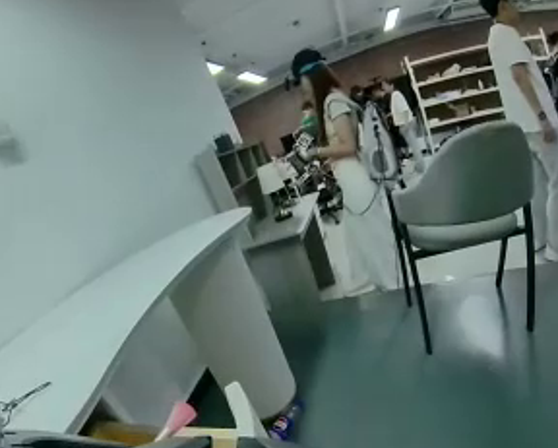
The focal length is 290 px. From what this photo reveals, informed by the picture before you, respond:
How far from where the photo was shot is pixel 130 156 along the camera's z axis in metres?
1.250

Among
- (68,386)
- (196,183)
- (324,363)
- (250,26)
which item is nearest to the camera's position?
(68,386)

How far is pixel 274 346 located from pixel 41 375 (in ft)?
2.607

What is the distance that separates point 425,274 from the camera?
1767 millimetres

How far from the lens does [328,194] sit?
412.3cm

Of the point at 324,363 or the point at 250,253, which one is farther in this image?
the point at 250,253

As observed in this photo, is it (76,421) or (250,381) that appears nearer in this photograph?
(76,421)

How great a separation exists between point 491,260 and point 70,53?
241.6cm

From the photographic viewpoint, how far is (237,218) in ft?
2.835

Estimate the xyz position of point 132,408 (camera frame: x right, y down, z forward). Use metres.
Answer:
(-0.512, 0.643, 0.824)

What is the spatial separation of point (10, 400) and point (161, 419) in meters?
0.855

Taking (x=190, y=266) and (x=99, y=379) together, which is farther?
(x=190, y=266)

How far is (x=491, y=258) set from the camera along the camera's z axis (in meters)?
1.658

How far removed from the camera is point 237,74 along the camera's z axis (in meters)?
4.618

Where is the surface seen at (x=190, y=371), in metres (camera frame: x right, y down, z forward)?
(-0.388, 0.656, 1.166)

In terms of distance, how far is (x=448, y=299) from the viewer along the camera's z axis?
133.1 cm

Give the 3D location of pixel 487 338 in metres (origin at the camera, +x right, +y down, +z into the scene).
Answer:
(0.843, 0.402, 1.018)

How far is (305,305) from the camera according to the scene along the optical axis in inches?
69.05

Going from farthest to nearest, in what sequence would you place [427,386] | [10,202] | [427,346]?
[427,346]
[427,386]
[10,202]

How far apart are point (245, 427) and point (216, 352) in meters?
0.733

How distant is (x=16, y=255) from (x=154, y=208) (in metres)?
0.678

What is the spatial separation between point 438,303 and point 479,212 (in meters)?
0.669

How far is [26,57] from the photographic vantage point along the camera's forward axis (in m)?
0.850
